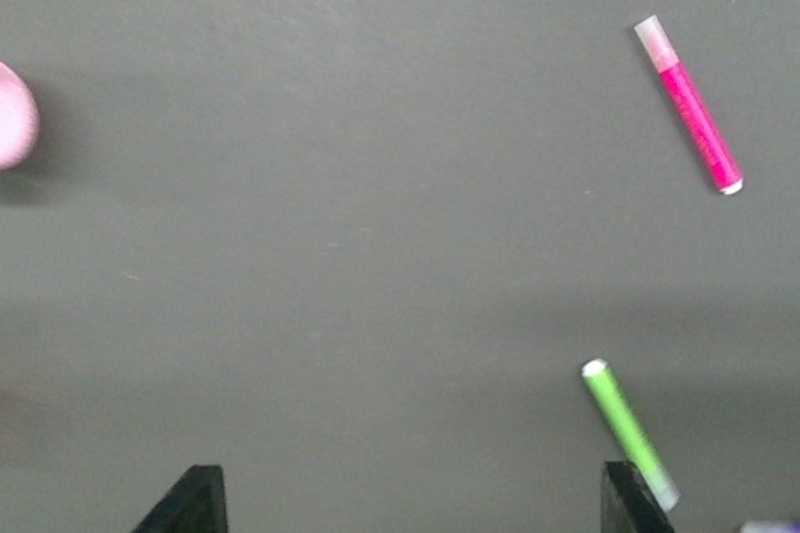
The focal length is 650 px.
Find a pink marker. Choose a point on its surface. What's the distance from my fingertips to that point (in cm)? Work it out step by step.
Where the fingertips would meet: pixel (416, 506), depth ≈ 16.4 cm
Pink marker: pixel (726, 173), depth ≈ 44.3 cm
Ahead = object depth - fingertip depth = 44.3 - 16.4 = 27.9 cm
Right of the fingertips ≈ 19.6 cm
Down from the fingertips ≈ -12.4 cm
Total distance = √(ahead² + right² + down²) = √(27.9² + 19.6² + (-12.4)²) = 36.3 cm
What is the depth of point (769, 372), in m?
0.483
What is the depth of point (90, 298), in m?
0.492
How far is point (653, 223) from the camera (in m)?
0.463
